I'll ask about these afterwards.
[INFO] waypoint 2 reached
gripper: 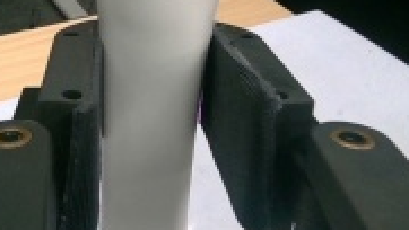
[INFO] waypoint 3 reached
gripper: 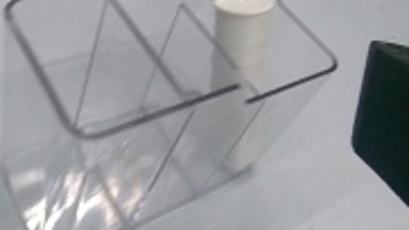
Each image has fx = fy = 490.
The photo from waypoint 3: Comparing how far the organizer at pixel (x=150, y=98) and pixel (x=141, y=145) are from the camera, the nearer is pixel (x=141, y=145).
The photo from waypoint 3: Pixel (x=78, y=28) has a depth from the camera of 18.2 centimeters.
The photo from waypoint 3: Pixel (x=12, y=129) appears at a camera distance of 18.9 centimeters.
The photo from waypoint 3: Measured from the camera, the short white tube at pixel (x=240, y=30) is 22.7 centimeters away.
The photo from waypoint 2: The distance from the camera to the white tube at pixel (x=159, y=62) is 9.6 centimeters.
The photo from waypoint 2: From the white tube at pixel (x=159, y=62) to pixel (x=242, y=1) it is 49.4 centimeters.
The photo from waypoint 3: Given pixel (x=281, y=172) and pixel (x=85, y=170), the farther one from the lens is pixel (x=281, y=172).
